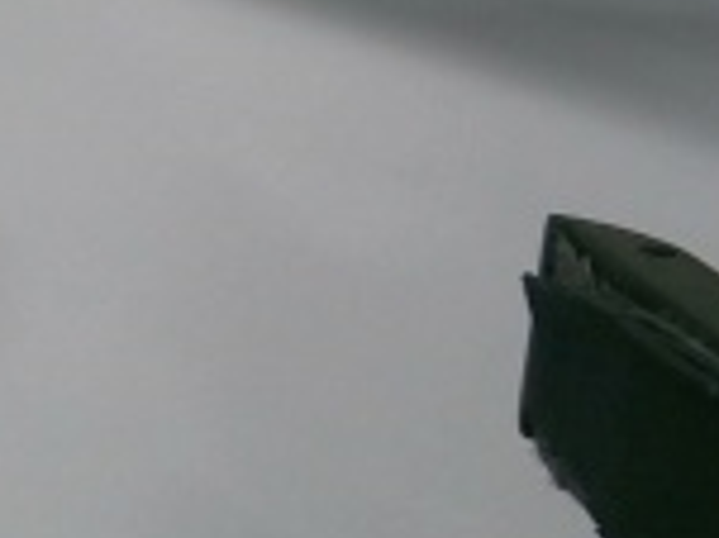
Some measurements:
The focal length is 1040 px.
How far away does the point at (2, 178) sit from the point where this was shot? It's 24.9 cm away.
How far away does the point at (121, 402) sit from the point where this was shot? It's 21.5 cm away.
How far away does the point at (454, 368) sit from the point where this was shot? It's 20.9 cm away.
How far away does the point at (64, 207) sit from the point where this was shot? It's 24.2 cm away.
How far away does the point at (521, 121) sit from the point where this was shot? It's 23.4 cm away.
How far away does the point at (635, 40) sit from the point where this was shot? It's 23.8 cm away.
